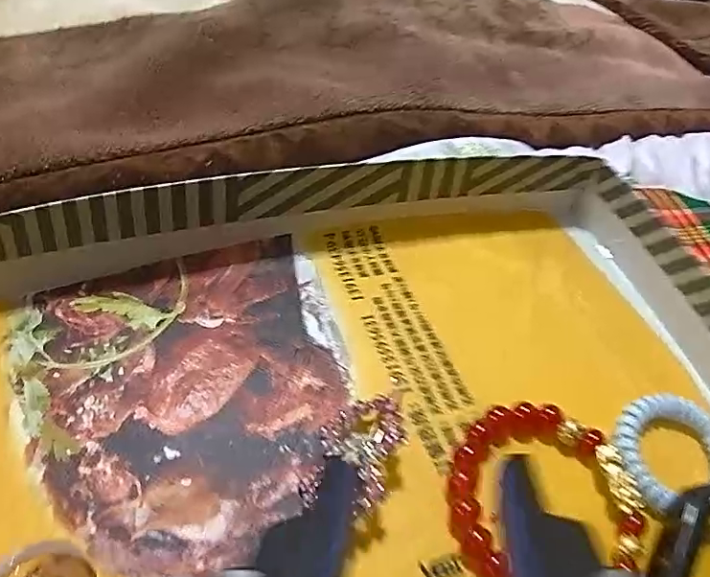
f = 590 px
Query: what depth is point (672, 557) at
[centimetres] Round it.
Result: 14 cm
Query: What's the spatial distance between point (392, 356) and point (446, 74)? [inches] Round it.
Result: 15 in
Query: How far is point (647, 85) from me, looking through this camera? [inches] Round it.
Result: 23 in
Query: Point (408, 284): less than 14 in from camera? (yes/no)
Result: Yes
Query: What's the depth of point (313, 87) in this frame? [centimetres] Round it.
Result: 42 cm
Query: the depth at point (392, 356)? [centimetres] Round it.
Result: 21 cm
